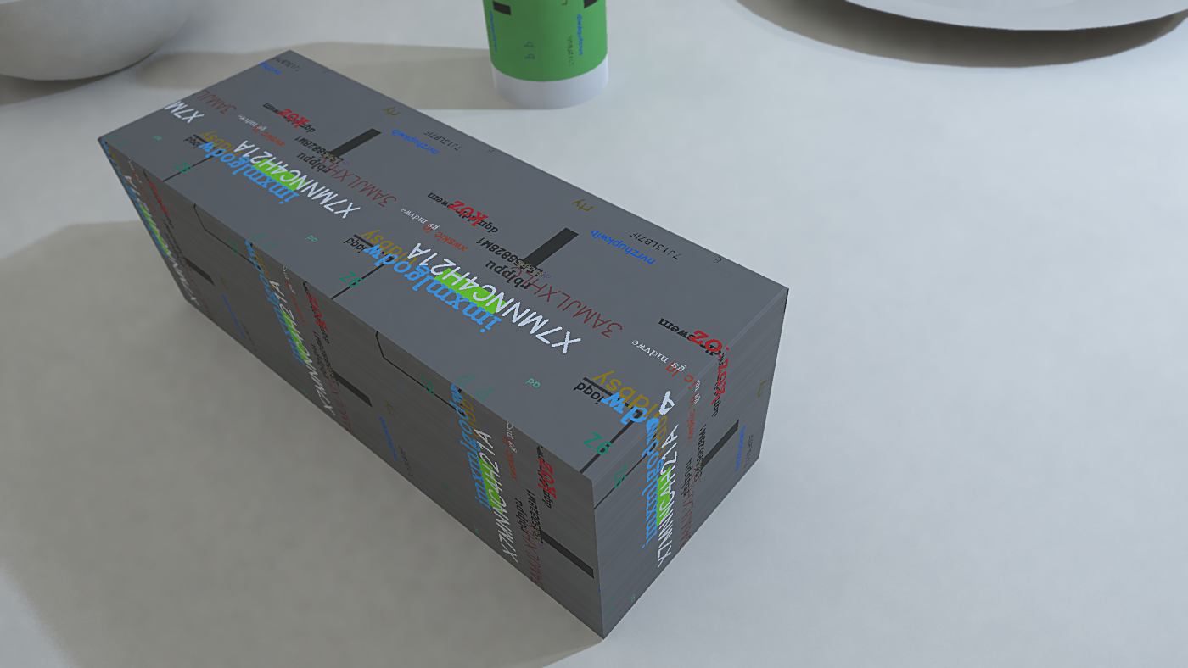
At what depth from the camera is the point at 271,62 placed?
11.44 inches

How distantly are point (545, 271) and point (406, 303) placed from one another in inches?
1.38

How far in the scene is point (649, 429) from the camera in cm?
17.1

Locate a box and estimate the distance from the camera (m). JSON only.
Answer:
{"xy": [467, 318], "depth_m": 0.195}

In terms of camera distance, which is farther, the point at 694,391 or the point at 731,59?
the point at 731,59

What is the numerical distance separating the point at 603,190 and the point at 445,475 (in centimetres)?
16.9

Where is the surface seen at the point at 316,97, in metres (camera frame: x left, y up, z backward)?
(0.092, 0.079, -0.272)

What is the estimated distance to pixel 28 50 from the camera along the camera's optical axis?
0.389 m

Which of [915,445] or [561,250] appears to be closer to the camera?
[561,250]

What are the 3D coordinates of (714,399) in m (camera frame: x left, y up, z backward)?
(-0.029, -0.016, -0.194)

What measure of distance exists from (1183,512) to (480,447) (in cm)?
20.0

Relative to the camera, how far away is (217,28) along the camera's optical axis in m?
0.476

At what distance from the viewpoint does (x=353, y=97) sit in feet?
0.888

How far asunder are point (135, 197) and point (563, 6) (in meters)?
0.195

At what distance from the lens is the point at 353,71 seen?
43.3 cm

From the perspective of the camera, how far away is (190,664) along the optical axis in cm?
21.3

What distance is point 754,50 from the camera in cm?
43.1

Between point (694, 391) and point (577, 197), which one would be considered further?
point (577, 197)
